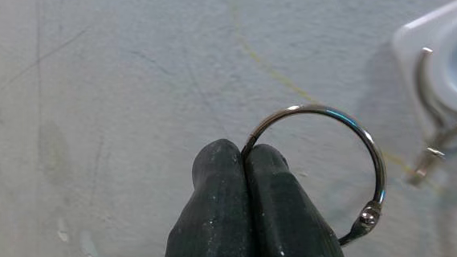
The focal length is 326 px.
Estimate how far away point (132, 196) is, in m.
0.221
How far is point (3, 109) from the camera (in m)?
0.333
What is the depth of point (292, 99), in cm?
14.1
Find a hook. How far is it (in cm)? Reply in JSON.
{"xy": [438, 132], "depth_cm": 10.8}
